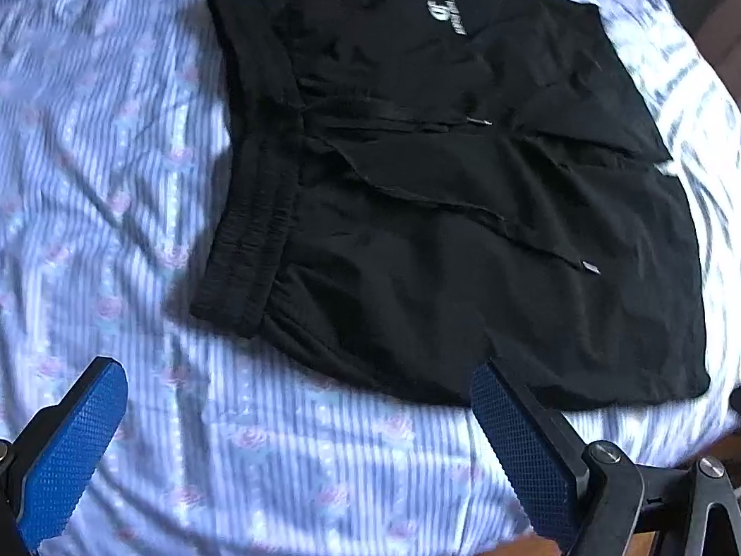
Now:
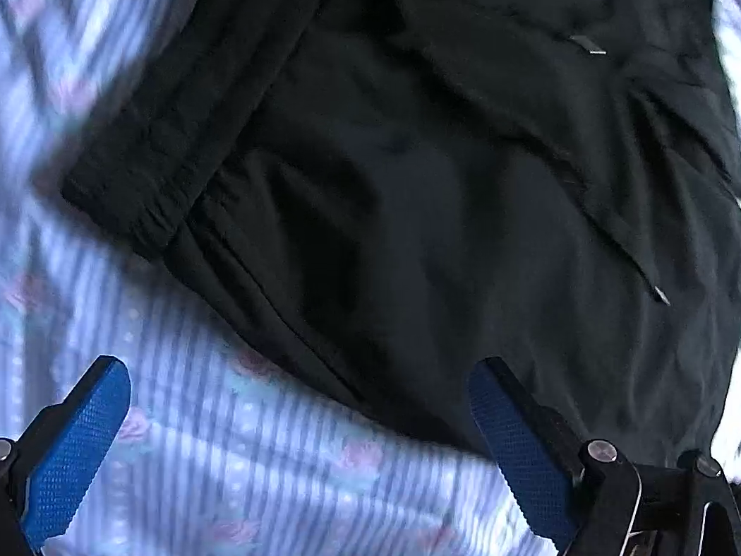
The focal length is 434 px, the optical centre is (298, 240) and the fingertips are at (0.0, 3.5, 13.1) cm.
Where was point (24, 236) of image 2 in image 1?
[168, 344]
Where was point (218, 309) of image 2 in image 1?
[292, 355]
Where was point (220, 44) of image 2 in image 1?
[253, 212]
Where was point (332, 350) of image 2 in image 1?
[362, 361]
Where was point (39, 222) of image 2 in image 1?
[177, 333]
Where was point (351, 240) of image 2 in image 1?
[355, 298]
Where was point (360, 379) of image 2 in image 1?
[383, 374]
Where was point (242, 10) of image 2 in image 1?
[259, 188]
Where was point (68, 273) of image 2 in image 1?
[201, 358]
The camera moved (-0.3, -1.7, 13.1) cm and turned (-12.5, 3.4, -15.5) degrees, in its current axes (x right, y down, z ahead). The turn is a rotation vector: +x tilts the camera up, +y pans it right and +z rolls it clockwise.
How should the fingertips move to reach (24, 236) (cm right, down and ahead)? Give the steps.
Match in image 1: (168, 344)
Lens distortion: too large to triangulate
Depth by eye ≈ 15.0 cm
Right of the camera ≈ -11.0 cm
Down from the camera ≈ -0.2 cm
Offset = (right, down, depth) - fingertips = (-11.0, -0.2, 15.0) - (0.0, 3.5, 13.1) = (-11.0, -3.7, 1.9) cm
If I closed now, would that point be between the fingertips? no
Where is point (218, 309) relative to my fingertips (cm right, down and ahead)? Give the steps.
Match in image 1: (292, 355)
Lens distortion: small
Without the rotation = (292, 355) rotated by (12.5, -3.4, 15.5) degrees = (250, 250)
Disparity in y = 250 - 309 = -59 px
Pixels from centre = 250 - 240 = 10 px
Depth = (focal length × move down - pixels from centre × move ahead) / disparity = (434 × (-1.7) - 10 × 13.1) / (-59) = (-737.8 - 131) / (-59) = -868.8 / (-59) = 14.7 cm
Right of the camera = (x - centre x) × depth / focal length = (218 - 298) × 14.7 / 434 = -2.7 cm
Down from the camera = (y - centre y) × depth / focal length = (309 - 240) × 14.7 / 434 = 2.3 cm
Offset = (right, down, depth) - fingertips = (-2.7, 2.3, 14.7) - (0.0, 3.5, 13.1) = (-2.7, -1.2, 1.6) cm
If I closed now, would that point be between the fingertips? no
